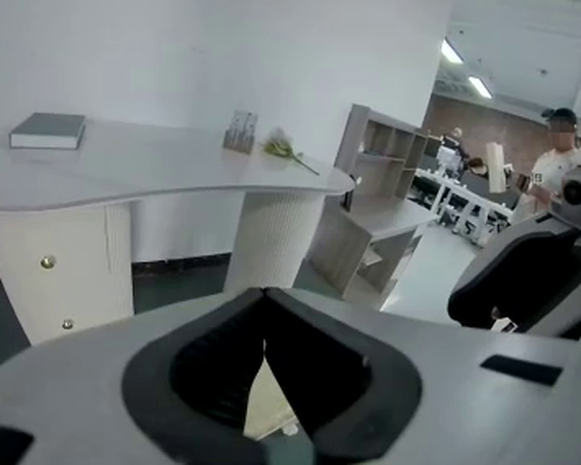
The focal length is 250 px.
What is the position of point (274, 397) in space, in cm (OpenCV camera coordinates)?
(-3.0, 39.2, 56.3)

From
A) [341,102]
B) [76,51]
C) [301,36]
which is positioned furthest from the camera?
[341,102]

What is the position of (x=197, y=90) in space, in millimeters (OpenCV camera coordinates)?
(-376, -562, 836)

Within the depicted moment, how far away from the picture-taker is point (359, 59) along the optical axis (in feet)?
3.934

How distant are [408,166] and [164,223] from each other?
1896 millimetres

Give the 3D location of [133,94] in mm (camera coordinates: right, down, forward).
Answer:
(-588, -492, 707)

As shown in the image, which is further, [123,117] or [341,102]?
[341,102]

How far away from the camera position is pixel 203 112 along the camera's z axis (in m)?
0.906

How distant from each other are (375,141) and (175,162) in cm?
149.1

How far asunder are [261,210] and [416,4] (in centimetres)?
185.0

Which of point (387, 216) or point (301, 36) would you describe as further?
point (387, 216)

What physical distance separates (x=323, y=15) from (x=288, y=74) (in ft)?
1.220

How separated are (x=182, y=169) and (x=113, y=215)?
0.655 ft

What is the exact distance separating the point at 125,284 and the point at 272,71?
104.7cm

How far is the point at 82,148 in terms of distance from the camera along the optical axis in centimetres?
46.8

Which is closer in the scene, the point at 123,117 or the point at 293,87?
the point at 123,117

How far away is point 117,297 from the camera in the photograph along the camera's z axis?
2.110ft

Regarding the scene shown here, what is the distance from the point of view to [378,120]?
144.1 cm

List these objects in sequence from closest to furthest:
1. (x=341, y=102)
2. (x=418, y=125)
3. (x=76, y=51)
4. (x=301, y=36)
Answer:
(x=76, y=51) → (x=301, y=36) → (x=341, y=102) → (x=418, y=125)

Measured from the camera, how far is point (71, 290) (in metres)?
0.479

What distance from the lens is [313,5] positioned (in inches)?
34.00

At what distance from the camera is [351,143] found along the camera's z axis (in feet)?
4.765

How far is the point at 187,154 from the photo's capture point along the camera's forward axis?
64.8cm
